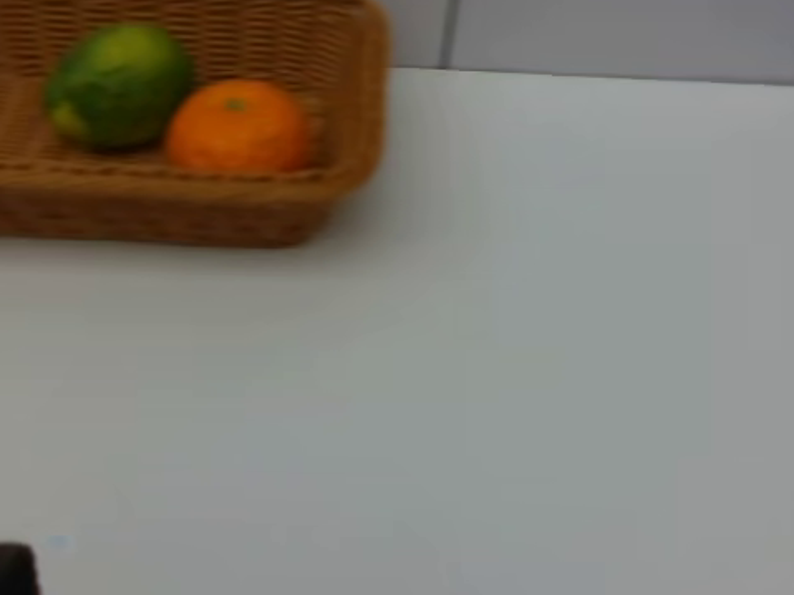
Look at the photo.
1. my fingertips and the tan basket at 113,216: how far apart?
~17.2 inches.
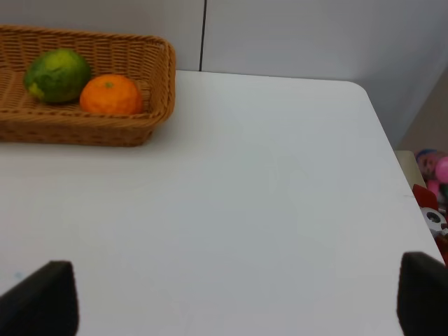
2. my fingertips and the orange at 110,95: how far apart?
~17.0 inches.
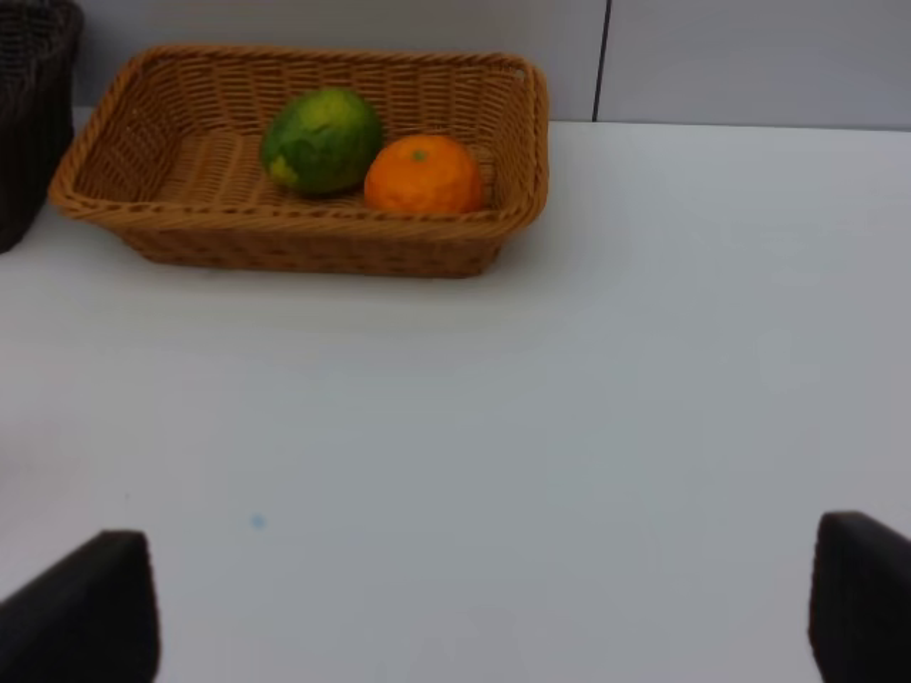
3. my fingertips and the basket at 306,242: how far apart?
~16.7 inches.
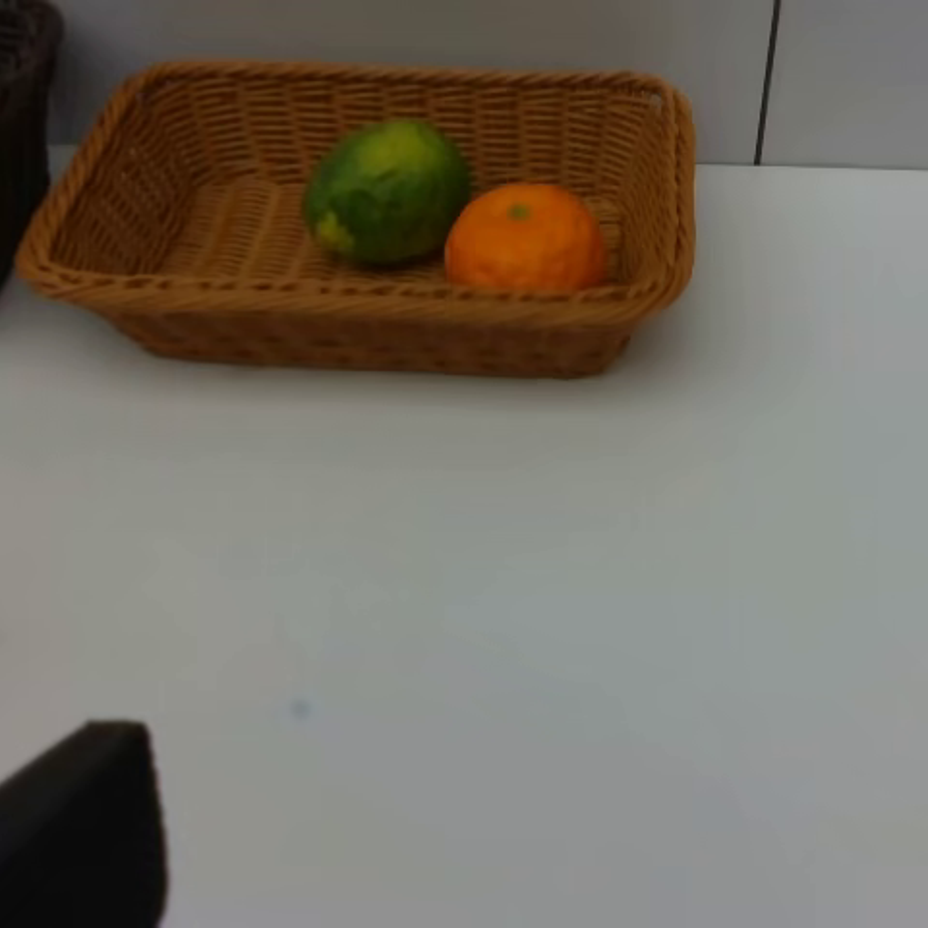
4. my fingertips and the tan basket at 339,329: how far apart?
~16.9 inches.
